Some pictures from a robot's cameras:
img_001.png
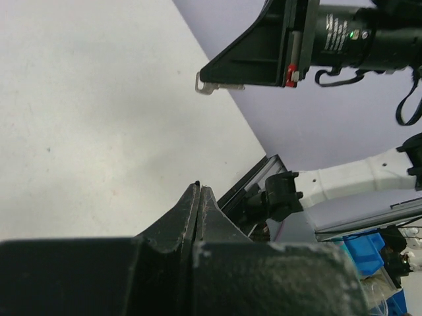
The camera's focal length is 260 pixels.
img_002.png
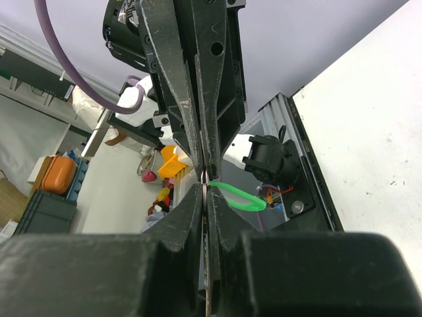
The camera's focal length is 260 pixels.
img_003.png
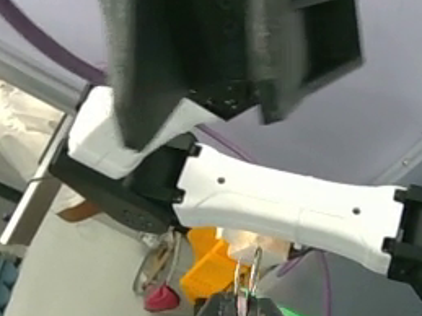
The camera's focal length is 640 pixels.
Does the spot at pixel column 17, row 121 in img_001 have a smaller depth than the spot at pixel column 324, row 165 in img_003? yep
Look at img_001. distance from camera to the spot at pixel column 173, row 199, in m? 0.483 m
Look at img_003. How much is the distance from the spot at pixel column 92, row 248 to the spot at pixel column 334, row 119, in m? 2.512 m
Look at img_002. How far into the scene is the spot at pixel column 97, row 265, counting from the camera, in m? 0.031 m
